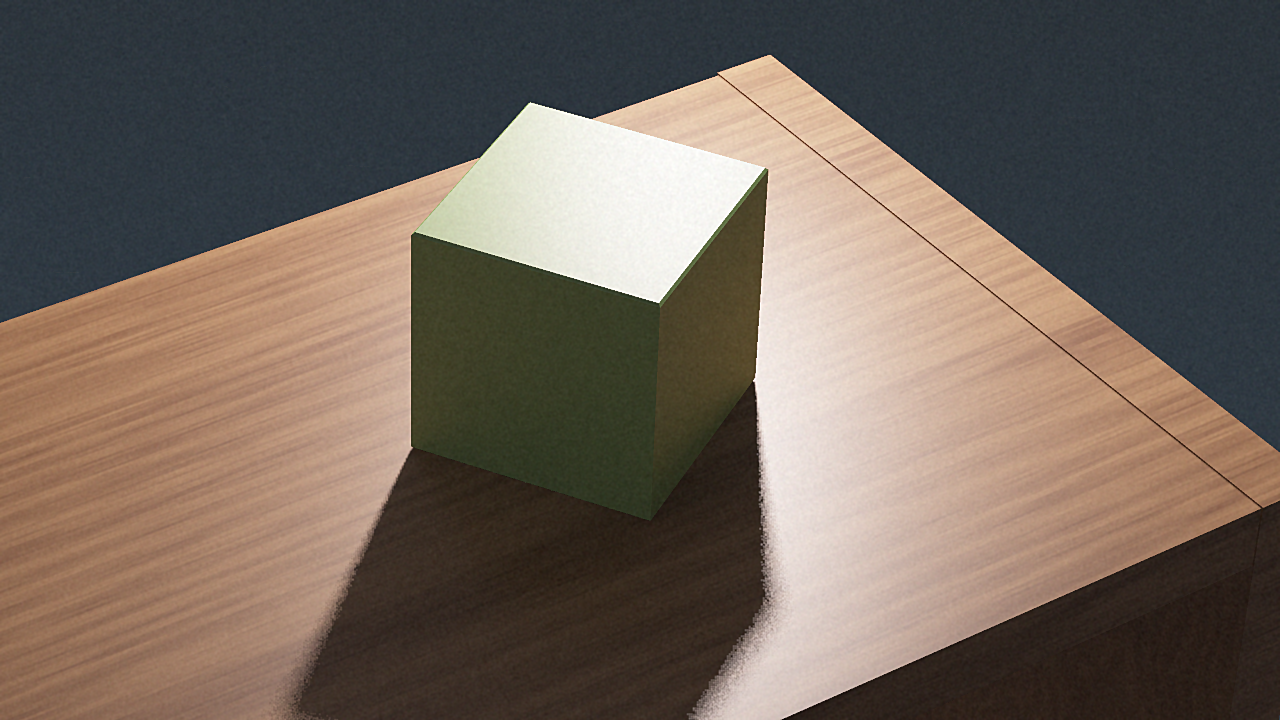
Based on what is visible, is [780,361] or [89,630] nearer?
[89,630]

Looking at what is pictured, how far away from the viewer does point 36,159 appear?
9.668 ft

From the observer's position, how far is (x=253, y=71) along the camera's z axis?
10.010ft

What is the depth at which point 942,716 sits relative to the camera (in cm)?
101.4

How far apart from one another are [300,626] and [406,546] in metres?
0.03

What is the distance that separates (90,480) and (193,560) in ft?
0.12

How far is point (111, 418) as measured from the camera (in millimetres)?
886

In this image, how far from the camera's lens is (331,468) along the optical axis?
87.4cm

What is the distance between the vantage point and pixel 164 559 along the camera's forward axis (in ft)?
2.78

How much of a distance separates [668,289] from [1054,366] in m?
0.12

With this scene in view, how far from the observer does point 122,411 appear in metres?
0.89

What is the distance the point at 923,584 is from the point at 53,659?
0.590 feet

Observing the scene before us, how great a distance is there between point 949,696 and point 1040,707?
0.14m

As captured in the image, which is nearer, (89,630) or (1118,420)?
(89,630)

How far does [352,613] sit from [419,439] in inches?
2.20

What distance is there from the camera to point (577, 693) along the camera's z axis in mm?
818

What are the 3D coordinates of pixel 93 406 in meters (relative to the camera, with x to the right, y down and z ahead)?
(-0.119, 0.010, 0.889)

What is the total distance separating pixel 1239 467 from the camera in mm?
885

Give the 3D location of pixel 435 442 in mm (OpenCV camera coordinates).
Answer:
(-44, 18, 877)

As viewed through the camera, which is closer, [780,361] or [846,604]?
[846,604]

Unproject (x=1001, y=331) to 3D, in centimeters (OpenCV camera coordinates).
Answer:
(8.2, -0.6, 92.3)
